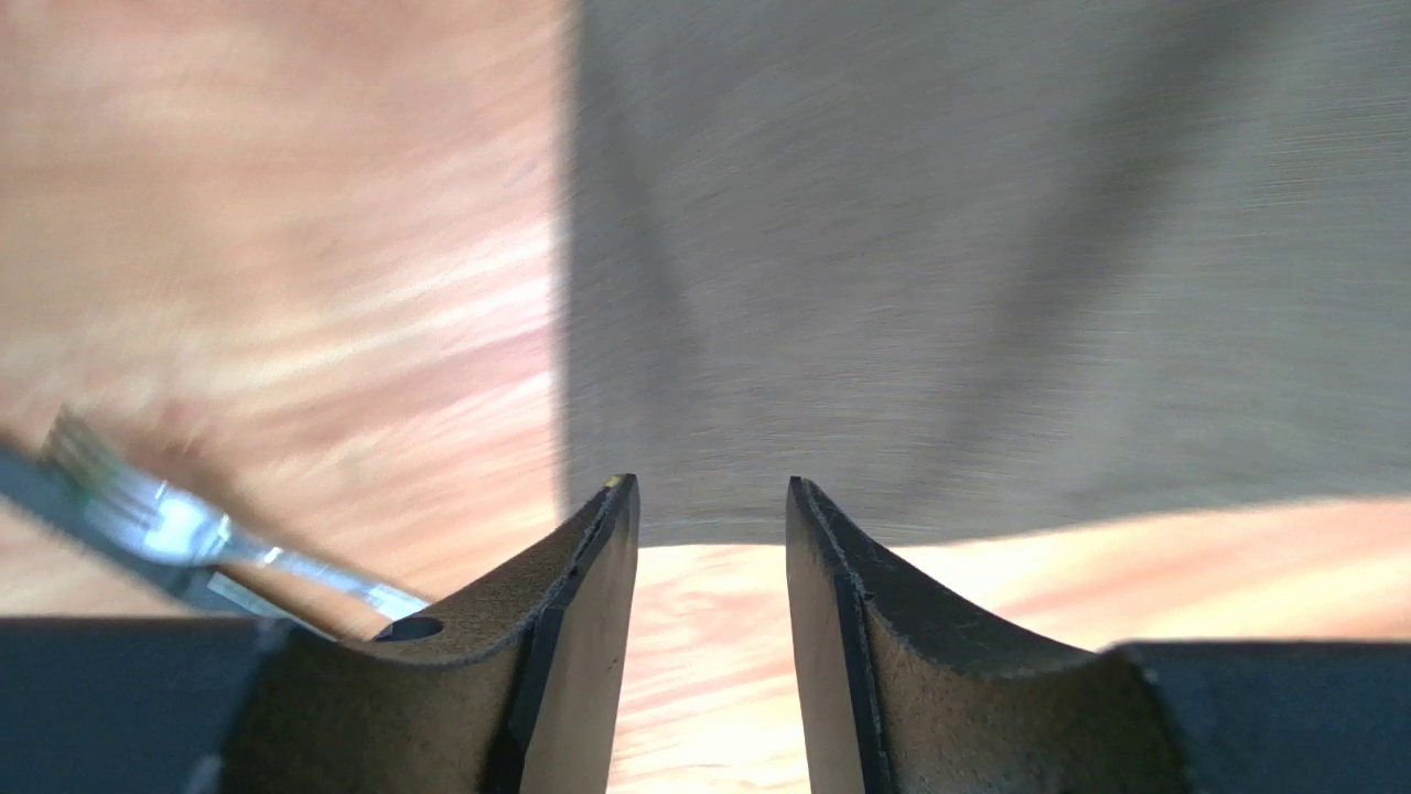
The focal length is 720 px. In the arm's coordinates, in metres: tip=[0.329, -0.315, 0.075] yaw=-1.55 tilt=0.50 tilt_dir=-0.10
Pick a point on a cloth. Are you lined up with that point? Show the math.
Cloth: pixel (992, 255)
Where the gripper would land: (699, 389)
Offset right in the picture ~ 0.080 m
Offset up in the picture ~ 0.039 m
Picture right, in the arm's axes = (cos(yaw), sin(yaw)) = (cos(-1.55), sin(-1.55)) = (0.021, -1.000)
Picture up, in the arm's axes = (-sin(yaw), cos(yaw)) = (1.000, 0.021)
Move = offset right * picture right + offset up * picture up = 0.080 * (0.021, -1.000) + 0.039 * (1.000, 0.021) = (0.041, -0.079) m
New position = tip + move = (0.329, -0.315) + (0.041, -0.079) = (0.370, -0.394) m
Length of the move = sqrt(0.041**2 + (-0.079)**2) = 0.089 m
Lined up (within 0.02 m)? 0.089 >= 0.02, so no
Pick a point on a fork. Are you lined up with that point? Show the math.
Fork: pixel (154, 516)
Where the gripper would land: (699, 389)
Offset right in the picture ~ -0.156 m
Offset up in the picture ~ -0.034 m
Picture right, in the arm's axes = (cos(yaw), sin(yaw)) = (cos(-1.55), sin(-1.55)) = (0.021, -1.000)
Picture up, in the arm's axes = (-sin(yaw), cos(yaw)) = (1.000, 0.021)
Move = offset right * picture right + offset up * picture up = -0.156 * (0.021, -1.000) + (-0.034) * (1.000, 0.021) = (-0.037, 0.155) m
New position = tip + move = (0.329, -0.315) + (-0.037, 0.155) = (0.292, -0.160) m
Length of the move = sqrt((-0.037)**2 + 0.155**2) = 0.159 m
Lined up (within 0.02 m)? 0.159 >= 0.02, so no
